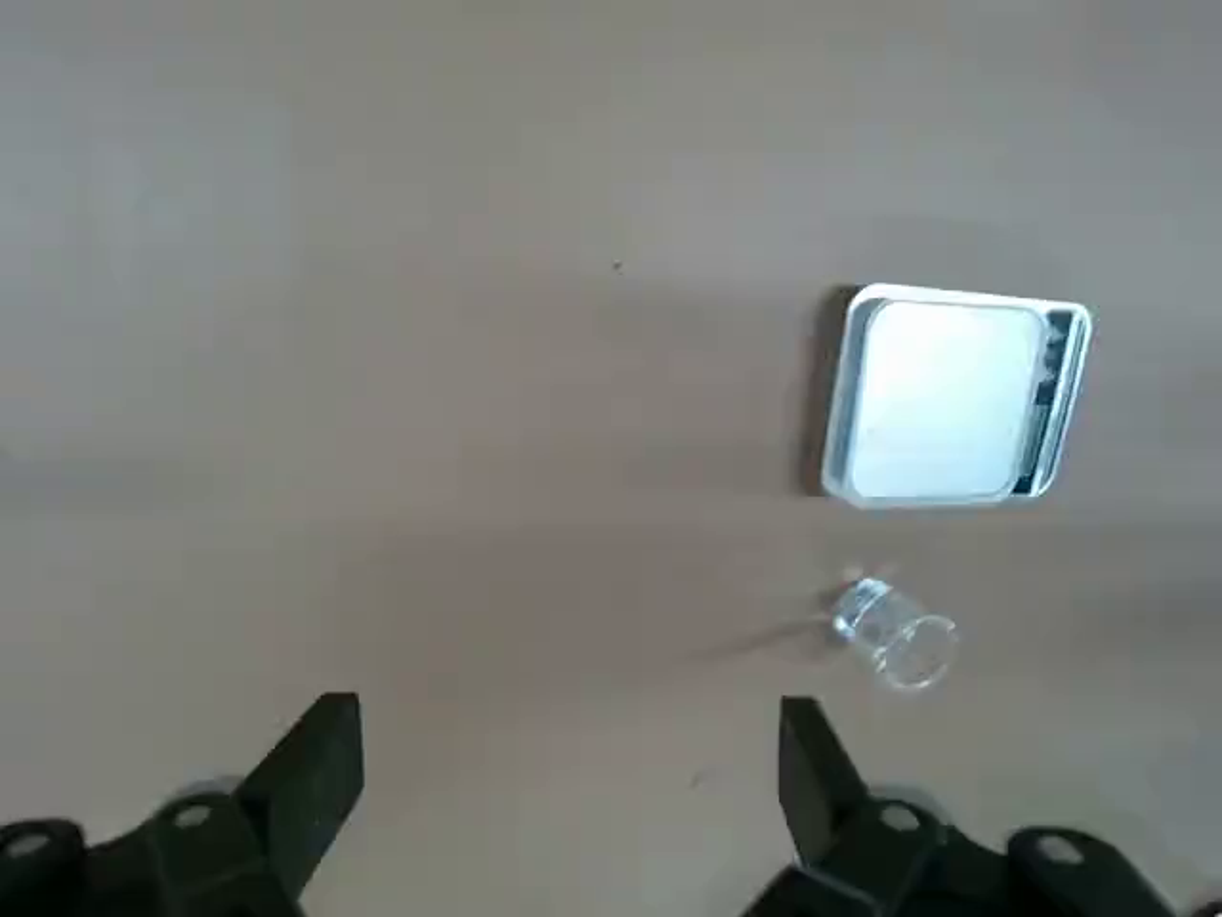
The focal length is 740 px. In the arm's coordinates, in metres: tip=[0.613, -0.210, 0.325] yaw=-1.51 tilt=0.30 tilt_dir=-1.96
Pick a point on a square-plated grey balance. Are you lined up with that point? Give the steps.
Square-plated grey balance: at (946, 396)
Spot straight below the gripper: (466, 422)
Offset right in the picture: about 0.320 m
Offset up in the picture: about 0.008 m
Picture right, in the arm's axes = (cos(yaw), sin(yaw)) = (cos(-1.51), sin(-1.51)) = (0.061, -0.998)
Picture up, in the arm's axes = (-sin(yaw), cos(yaw)) = (0.998, 0.061)
Move = offset right * picture right + offset up * picture up = 0.320 * (0.061, -0.998) + 0.008 * (0.998, 0.061) = (0.028, -0.319) m
New position = tip + move = (0.613, -0.210) + (0.028, -0.319) = (0.641, -0.529) m
Distance to move = sqrt(0.028^2 + (-0.319)^2) = 0.320 m
Lined up (within 0.02 m)? 0.320 >= 0.02, so no
